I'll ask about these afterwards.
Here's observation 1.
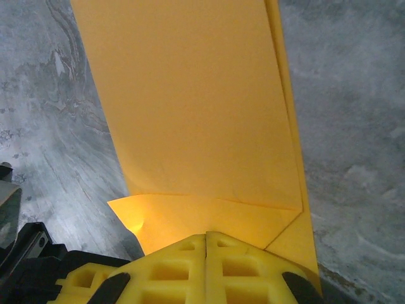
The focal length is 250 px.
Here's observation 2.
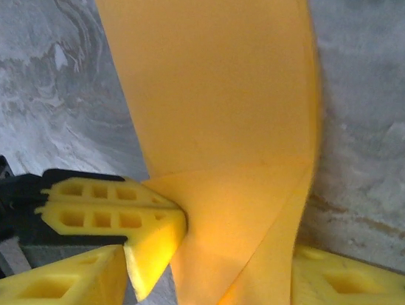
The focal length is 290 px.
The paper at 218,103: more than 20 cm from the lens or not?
No.
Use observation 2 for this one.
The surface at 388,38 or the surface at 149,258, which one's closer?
The surface at 388,38.
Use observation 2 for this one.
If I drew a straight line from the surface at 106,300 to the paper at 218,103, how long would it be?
Approximately 7.6 cm.
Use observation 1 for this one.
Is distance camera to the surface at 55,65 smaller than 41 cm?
Yes.
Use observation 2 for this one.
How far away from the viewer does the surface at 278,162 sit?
Approximately 10.0 cm.
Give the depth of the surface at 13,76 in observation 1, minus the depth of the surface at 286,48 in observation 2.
30.9 cm.
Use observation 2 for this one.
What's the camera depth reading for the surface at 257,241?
Approximately 11.2 cm.
